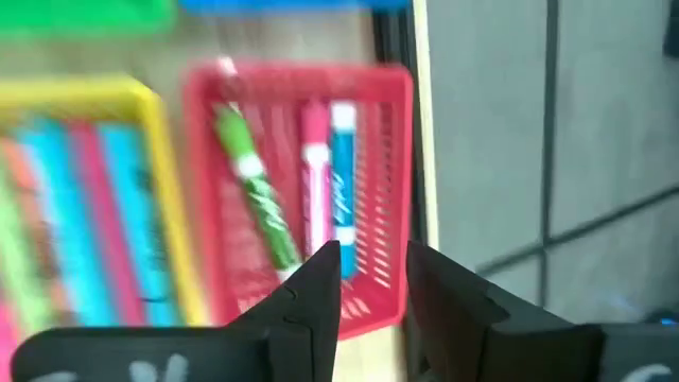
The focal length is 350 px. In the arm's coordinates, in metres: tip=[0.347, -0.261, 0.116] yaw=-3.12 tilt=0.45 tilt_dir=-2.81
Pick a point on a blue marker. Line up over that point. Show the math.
Blue marker: at (343, 109)
Going straight down, the gripper lands at: (276, 182)
Gap right in the picture ~ 0.039 m
Gap up in the picture ~ 0.044 m
Picture right, in the arm's axes = (cos(yaw), sin(yaw)) = (cos(-3.12), sin(-3.12)) = (-1.000, -0.022)
Picture up, in the arm's axes = (-sin(yaw), cos(yaw)) = (0.022, -1.000)
Move = gap right * picture right + gap up * picture up = 0.039 * (-1.000, -0.022) + 0.044 * (0.022, -1.000) = (-0.038, -0.045) m
Target = tip + move = (0.347, -0.261) + (-0.038, -0.045) = (0.309, -0.306) m
Length of the move = sqrt((-0.038)**2 + (-0.045)**2) = 0.059 m
Already lined up (within 0.02 m)? 0.059 >= 0.02, so no
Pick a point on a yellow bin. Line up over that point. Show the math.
Yellow bin: at (114, 99)
Going straight down, the gripper lands at: (276, 182)
Gap right in the picture ~ -0.076 m
Gap up in the picture ~ 0.048 m
Picture right, in the arm's axes = (cos(yaw), sin(yaw)) = (cos(-3.12), sin(-3.12)) = (-1.000, -0.022)
Picture up, in the arm's axes = (-sin(yaw), cos(yaw)) = (0.022, -1.000)
Move = gap right * picture right + gap up * picture up = -0.076 * (-1.000, -0.022) + 0.048 * (0.022, -1.000) = (0.077, -0.046) m
Target = tip + move = (0.347, -0.261) + (0.077, -0.046) = (0.424, -0.307) m
Length of the move = sqrt(0.077**2 + (-0.046)**2) = 0.090 m
Already lined up (within 0.02 m)? 0.090 >= 0.02, so no
